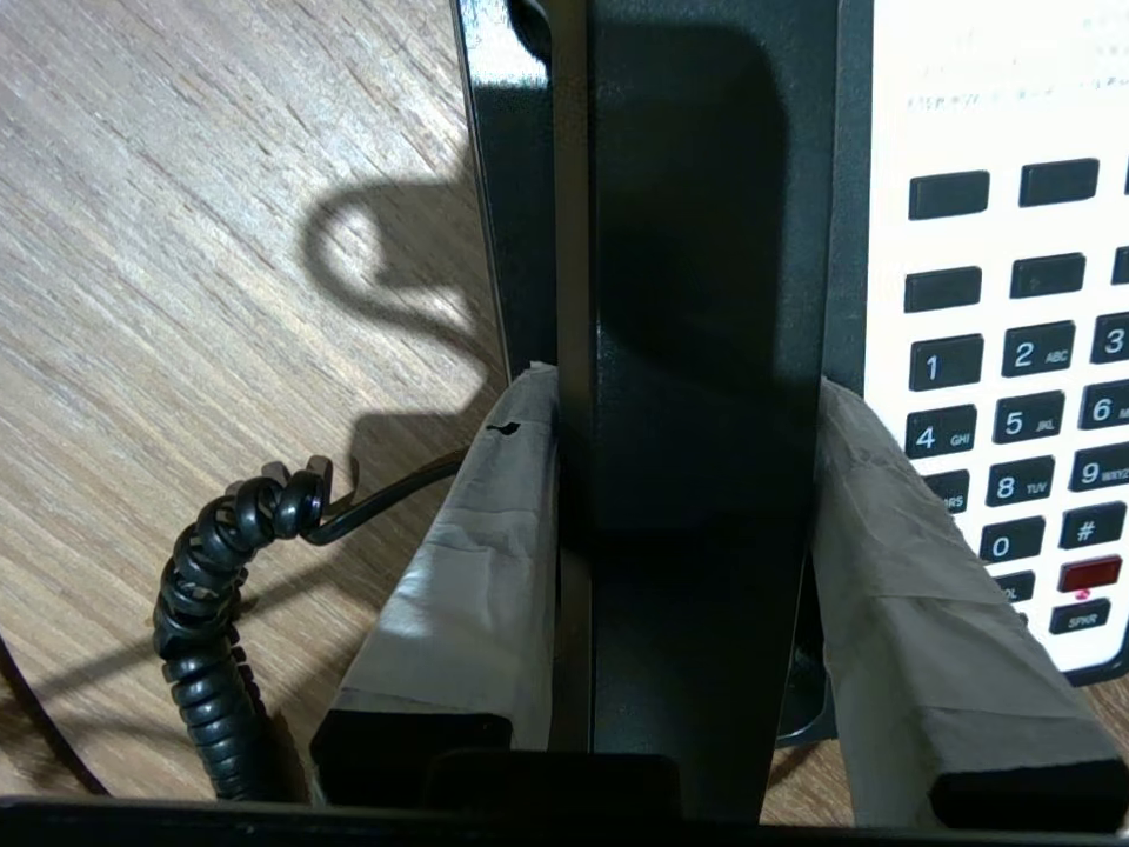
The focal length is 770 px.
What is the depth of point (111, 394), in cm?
17.3
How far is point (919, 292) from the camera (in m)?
0.14
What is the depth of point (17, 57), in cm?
15.3
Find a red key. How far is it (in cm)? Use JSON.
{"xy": [1091, 574], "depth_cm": 17.5}
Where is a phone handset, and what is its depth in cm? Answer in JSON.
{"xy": [694, 352], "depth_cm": 11.6}
